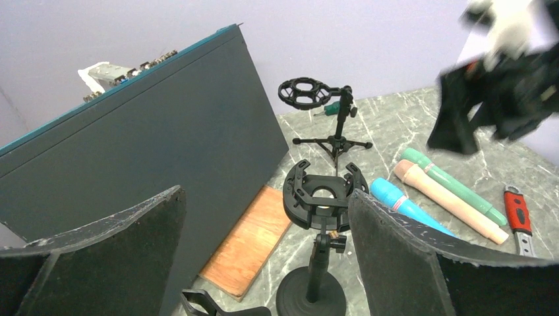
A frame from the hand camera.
Relative to the camera, point (308,288) sits at a depth of 407 mm.
From the viewpoint of this photo, point (263,99) is 583 mm away.
The distance between the lens and point (355,272) is 485 mm.
In terms of distance to the camera, between point (198,16) and point (279,284) the larger belongs to point (198,16).
The distance from the camera to point (27,100) is 592 mm.
Point (197,253) is at a depth of 448 mm.
